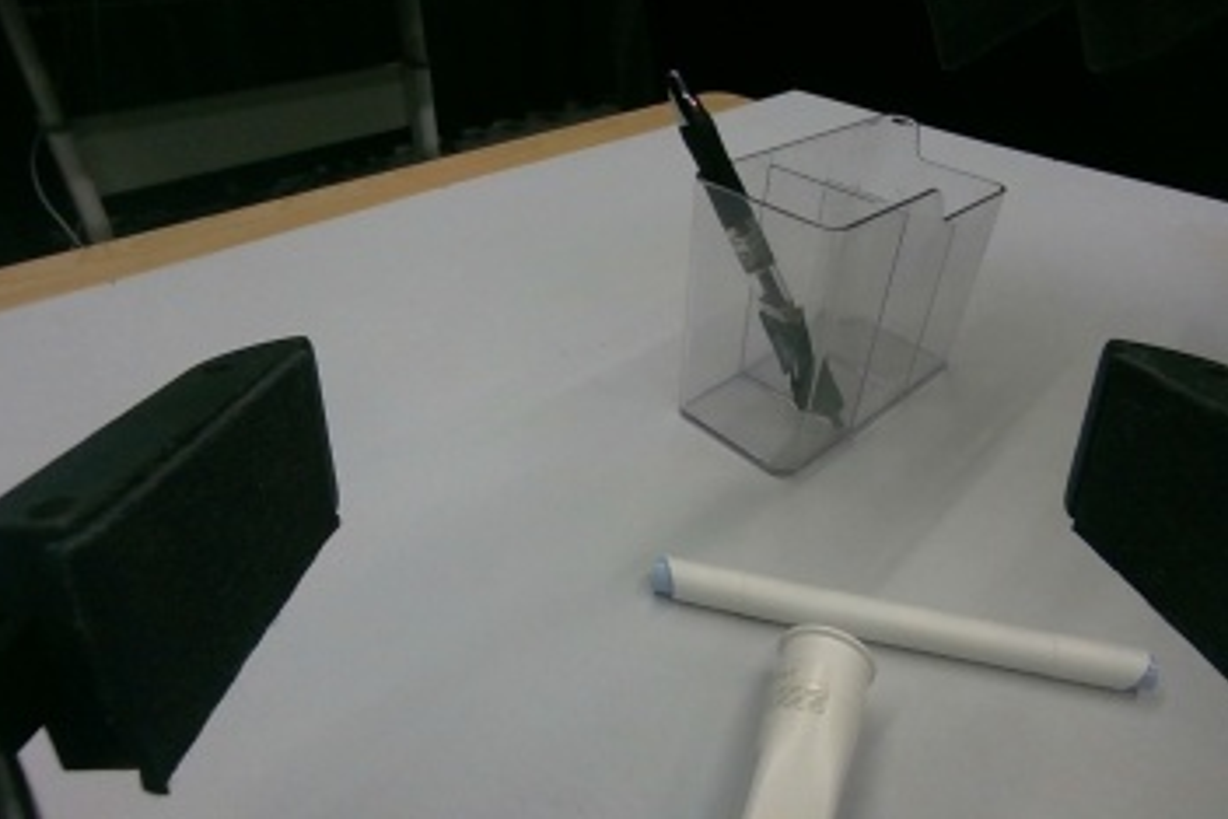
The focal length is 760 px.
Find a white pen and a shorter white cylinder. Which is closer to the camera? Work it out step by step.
White pen: pixel (1075, 659), depth ≈ 22.0 cm
Shorter white cylinder: pixel (823, 670), depth ≈ 19.6 cm
Depths: 19.6 < 22.0
Answer: shorter white cylinder
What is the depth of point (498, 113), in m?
2.588
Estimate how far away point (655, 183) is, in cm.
53.4
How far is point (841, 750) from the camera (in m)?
0.183
